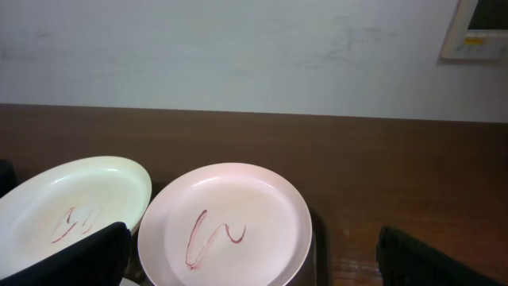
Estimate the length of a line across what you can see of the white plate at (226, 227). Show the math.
Physical span ≈ 18.1 cm
Edges: (141, 224), (310, 224)
Span in pixels = 310 − 141 = 169 px
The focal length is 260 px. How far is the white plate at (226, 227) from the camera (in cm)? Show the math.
Depth = focal length × physical span ÷ span in pixels = 260 × 18.1 ÷ 169 = 27.8 cm
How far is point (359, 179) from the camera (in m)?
0.38
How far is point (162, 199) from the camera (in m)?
0.30
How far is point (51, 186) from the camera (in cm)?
34.4
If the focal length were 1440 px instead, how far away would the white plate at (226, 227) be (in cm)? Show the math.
Depth = focal length × physical span ÷ span in pixels = 1440 × 18.1 ÷ 169 = 154.2 cm
